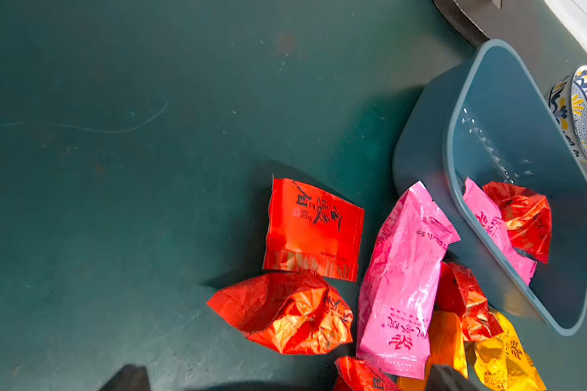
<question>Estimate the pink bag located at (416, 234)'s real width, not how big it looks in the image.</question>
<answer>I'd say 1.9 inches.</answer>
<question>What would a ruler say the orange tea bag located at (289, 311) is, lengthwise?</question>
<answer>That's around 3.0 inches.</answer>
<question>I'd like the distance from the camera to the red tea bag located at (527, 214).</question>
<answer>Roughly 13.0 inches.</answer>
